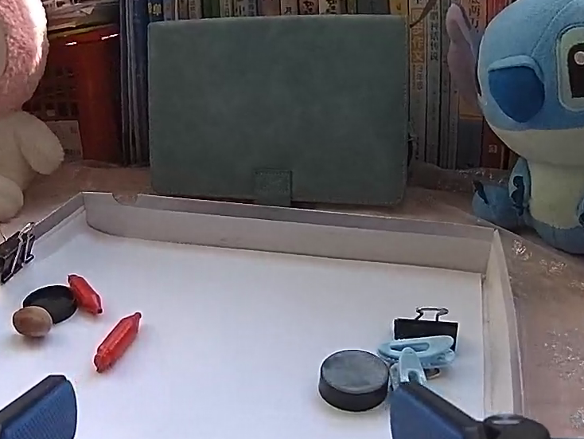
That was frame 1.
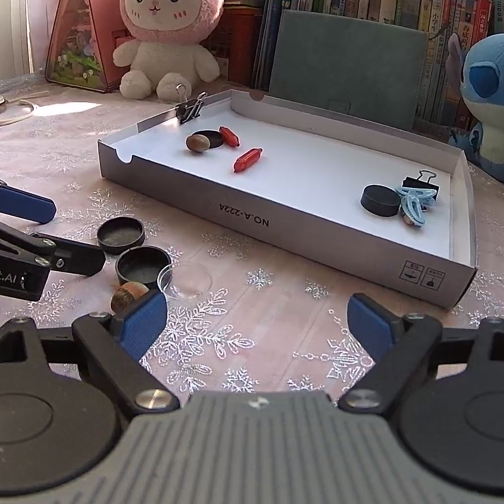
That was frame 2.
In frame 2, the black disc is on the left.
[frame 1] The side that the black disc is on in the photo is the left.
